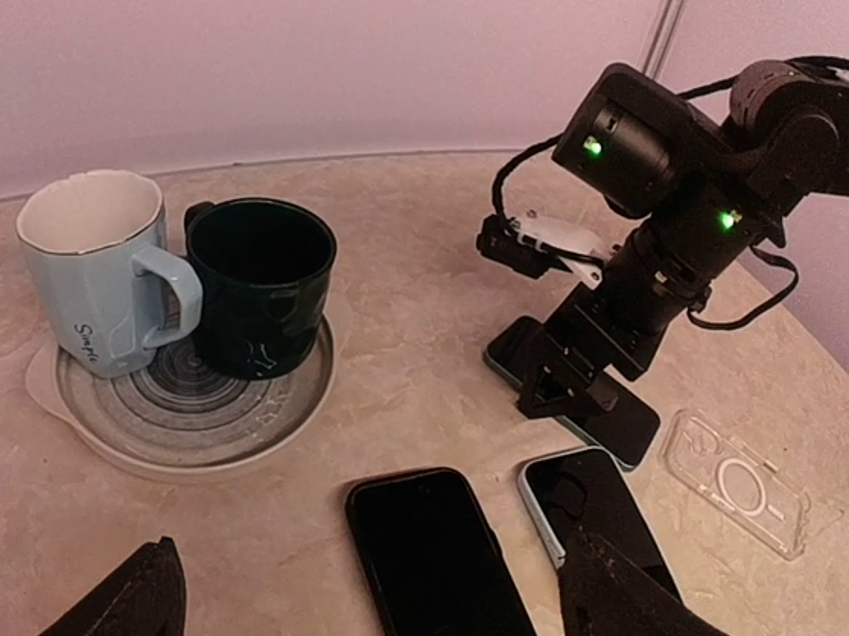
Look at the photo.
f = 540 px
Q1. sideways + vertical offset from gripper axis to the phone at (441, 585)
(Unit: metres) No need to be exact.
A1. It's 0.04 metres to the right and 0.16 metres down.

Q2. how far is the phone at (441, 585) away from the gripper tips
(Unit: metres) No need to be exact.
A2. The phone at (441, 585) is 0.20 metres away.

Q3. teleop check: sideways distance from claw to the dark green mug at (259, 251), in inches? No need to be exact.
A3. 3 inches to the left, approximately.

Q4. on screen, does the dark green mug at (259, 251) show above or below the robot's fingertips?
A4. The dark green mug at (259, 251) appears above the robot's fingertips in the photo.

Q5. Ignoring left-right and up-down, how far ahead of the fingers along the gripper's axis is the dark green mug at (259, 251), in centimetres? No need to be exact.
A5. 27 centimetres in the pointing direction.

